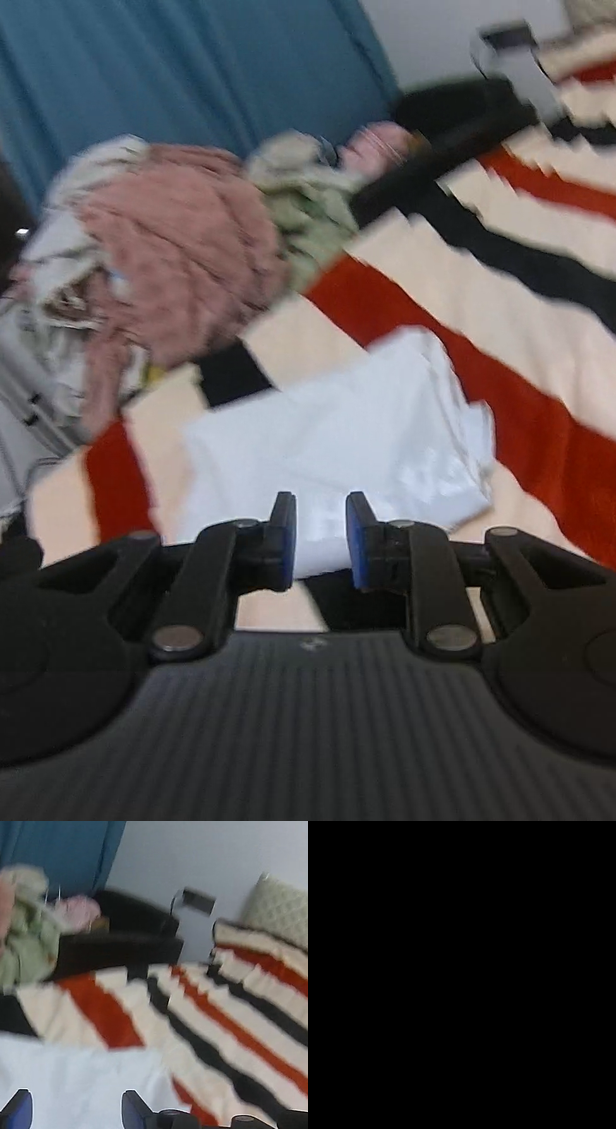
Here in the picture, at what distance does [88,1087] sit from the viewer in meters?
0.411

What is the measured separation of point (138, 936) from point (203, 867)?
0.546 metres

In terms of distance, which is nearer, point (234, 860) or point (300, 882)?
point (300, 882)

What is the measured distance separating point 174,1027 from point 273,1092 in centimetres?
25.6

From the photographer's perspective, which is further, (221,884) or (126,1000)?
(221,884)

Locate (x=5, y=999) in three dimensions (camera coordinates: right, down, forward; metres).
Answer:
(-0.256, 0.041, 0.544)

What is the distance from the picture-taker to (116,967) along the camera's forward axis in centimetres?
136.2

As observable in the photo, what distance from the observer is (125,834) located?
6.416 feet

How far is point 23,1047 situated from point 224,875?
1399 millimetres

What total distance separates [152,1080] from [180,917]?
4.444ft

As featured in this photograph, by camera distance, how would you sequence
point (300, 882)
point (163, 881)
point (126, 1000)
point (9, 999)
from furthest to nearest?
point (163, 881) → point (300, 882) → point (126, 1000) → point (9, 999)

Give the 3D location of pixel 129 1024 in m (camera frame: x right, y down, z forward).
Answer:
(-0.047, 0.093, 0.627)

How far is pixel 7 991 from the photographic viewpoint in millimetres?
571

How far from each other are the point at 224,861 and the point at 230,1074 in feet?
3.949

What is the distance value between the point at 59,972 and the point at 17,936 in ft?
0.717

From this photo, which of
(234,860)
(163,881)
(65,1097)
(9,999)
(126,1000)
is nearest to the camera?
(65,1097)

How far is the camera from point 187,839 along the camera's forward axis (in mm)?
1687

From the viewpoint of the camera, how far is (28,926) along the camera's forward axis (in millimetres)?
1225

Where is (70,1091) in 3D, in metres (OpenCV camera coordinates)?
(-0.101, 0.144, 0.392)

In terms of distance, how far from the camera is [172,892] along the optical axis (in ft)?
5.806

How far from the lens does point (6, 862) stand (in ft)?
4.884

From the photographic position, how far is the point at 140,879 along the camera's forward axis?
1905 mm

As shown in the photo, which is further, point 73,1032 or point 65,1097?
point 73,1032
